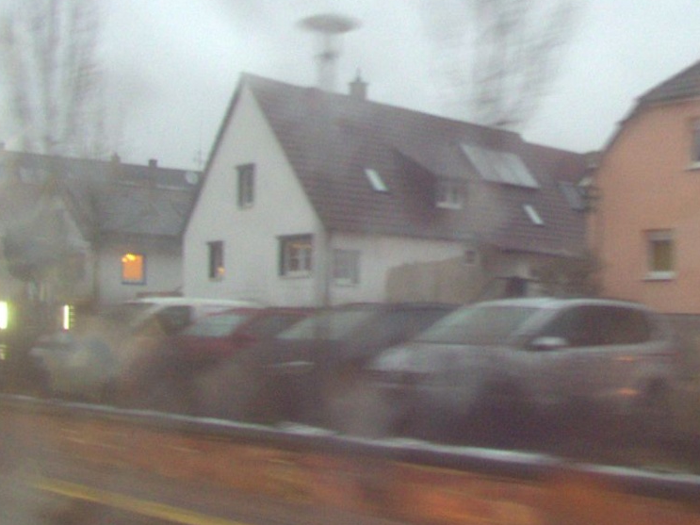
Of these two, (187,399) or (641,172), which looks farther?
(641,172)

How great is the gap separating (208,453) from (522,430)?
9.22ft

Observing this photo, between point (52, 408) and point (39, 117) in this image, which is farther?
point (39, 117)

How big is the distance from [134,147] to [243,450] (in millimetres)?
14115

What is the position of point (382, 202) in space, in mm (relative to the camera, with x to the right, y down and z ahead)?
(1111, -1953, 31548)

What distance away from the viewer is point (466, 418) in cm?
715

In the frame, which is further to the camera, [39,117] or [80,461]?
[39,117]

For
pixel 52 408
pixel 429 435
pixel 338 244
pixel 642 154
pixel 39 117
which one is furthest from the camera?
pixel 338 244

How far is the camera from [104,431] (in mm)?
9055

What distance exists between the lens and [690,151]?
890 inches

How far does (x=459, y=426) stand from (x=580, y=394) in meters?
1.07

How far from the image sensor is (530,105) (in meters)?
7.16

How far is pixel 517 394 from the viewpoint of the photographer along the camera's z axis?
694 cm

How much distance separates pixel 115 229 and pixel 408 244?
12.2 metres

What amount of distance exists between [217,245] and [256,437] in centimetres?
2584

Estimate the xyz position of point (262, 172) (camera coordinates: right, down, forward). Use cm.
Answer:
(-282, -285, 3138)

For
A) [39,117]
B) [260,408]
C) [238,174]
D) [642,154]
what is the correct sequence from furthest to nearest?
[238,174] > [642,154] > [39,117] > [260,408]

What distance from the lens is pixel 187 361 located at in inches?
373

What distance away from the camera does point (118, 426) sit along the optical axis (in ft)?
30.4

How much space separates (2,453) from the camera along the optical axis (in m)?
10.6

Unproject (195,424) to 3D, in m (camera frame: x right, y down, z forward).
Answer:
(-1.40, 1.45, 8.73)

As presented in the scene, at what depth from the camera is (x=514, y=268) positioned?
33338 millimetres

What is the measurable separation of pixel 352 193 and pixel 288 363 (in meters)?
22.8
